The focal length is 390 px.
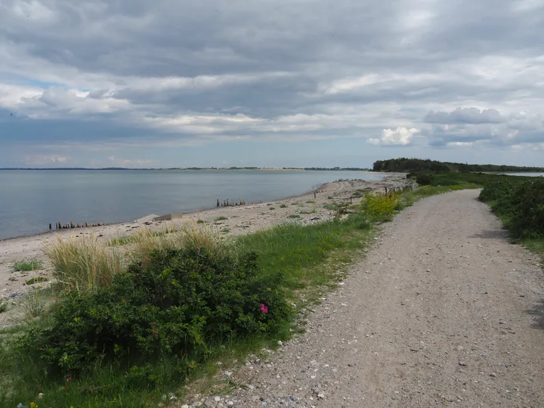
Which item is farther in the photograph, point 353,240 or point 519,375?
point 353,240

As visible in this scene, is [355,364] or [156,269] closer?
[355,364]

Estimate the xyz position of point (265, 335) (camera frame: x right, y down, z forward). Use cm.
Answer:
(-8, 170, 504)

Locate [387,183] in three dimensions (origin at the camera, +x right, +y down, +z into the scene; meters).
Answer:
(21.41, -3.84, 71.62)

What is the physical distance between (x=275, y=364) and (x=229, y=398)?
2.63ft

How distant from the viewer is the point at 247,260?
22.2 ft

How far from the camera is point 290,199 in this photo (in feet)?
159

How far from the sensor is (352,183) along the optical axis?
77.6 metres

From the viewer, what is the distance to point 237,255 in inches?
302

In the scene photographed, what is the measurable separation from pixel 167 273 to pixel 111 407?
2050 millimetres

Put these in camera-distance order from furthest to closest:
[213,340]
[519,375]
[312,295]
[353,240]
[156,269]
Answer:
[353,240] > [312,295] > [156,269] > [213,340] > [519,375]

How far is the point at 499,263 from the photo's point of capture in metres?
8.73

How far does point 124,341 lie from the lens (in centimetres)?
445

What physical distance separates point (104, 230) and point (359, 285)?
20304mm

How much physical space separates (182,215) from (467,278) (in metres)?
23.9

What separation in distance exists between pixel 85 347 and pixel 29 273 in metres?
8.28

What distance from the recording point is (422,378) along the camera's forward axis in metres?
4.06

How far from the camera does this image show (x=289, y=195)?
6000cm

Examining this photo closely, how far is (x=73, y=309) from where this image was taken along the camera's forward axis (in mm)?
4590

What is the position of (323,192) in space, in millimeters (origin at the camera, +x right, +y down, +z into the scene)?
(7647, -1756, 58188)

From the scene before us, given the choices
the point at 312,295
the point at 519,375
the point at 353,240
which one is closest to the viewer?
the point at 519,375

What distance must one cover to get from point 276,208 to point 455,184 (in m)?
21.8

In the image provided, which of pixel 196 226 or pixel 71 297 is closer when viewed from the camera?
pixel 71 297
